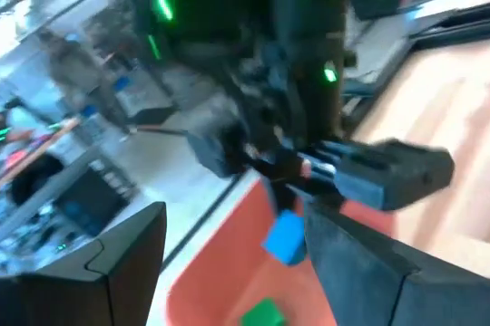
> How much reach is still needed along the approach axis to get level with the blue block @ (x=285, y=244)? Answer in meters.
About 0.112 meters.
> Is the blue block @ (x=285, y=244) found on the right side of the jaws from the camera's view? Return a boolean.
True
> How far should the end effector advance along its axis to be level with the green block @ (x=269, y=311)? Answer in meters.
0.114 meters or so.
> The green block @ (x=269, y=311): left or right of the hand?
Easy: right.
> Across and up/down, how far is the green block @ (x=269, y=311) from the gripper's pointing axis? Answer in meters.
Move the gripper 0.043 meters right and 0.167 meters down.
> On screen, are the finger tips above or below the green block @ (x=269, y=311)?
In the photo, the finger tips are above the green block @ (x=269, y=311).
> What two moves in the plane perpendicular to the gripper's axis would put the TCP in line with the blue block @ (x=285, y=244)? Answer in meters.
In the gripper frame, pointing the fingers straight at the blue block @ (x=285, y=244) calls for a shift of 0.051 meters right and 0.091 meters down.
